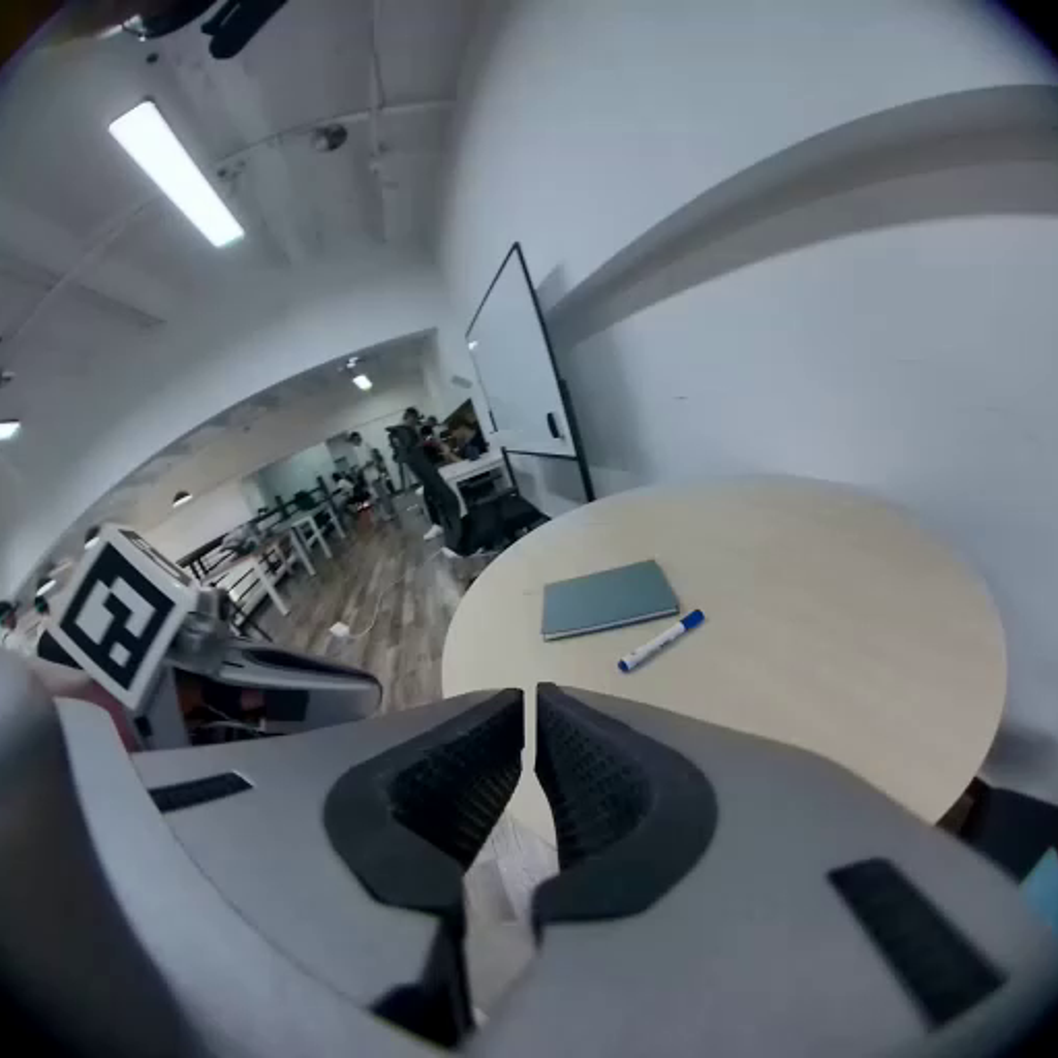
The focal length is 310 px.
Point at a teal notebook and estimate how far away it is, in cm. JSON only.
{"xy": [610, 600], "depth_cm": 55.8}
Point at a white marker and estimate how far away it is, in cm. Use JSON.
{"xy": [660, 639], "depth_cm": 43.2}
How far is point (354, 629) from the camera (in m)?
2.252
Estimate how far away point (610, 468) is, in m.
1.758
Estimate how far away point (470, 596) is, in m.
0.740
